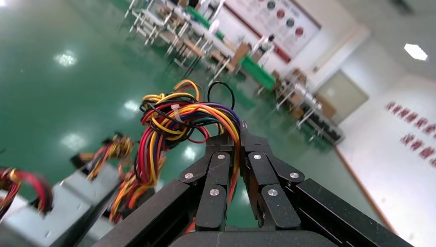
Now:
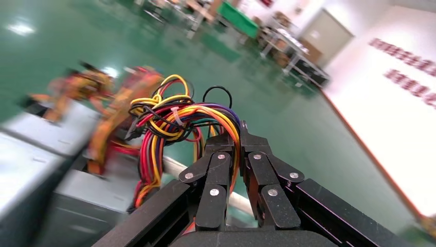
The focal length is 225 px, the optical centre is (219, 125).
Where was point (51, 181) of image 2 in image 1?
[81, 224]
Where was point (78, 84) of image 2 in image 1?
[111, 149]
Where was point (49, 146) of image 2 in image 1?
[86, 197]
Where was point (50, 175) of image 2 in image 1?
[83, 218]
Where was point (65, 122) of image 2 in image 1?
[98, 179]
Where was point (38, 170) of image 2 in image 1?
[77, 213]
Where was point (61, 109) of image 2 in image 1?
[98, 170]
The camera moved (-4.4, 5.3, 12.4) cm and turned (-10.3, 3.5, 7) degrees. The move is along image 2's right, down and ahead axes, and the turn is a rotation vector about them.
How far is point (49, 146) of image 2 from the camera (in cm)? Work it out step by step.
Match in image 1: (86, 197)
Lens distortion: small
Without the rotation = (86, 197) rotated by (10.3, -3.5, -7) degrees = (81, 172)
Shift in x = 81 - 49 = 32 px
Pixels from centre = 81 - 219 = -138 px
Depth = (focal length × move right - pixels from centre × move ahead) / shift = (225 × (-4.4) - (-138) × 12.4) / 32 = (-990 - (-1711.2)) / 32 = 721.2 / 32 = 22.5 cm
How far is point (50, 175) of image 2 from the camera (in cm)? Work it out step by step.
Match in image 1: (83, 218)
Lens distortion: small
Without the rotation = (83, 218) rotated by (10.3, -3.5, -7) degrees = (83, 192)
Shift in x = 83 - 50 = 33 px
Pixels from centre = 83 - 219 = -136 px
Depth = (focal length × move right - pixels from centre × move ahead) / shift = (225 × (-4.4) - (-136) × 12.4) / 33 = (-990 - (-1686.4)) / 33 = 696.4 / 33 = 21.1 cm
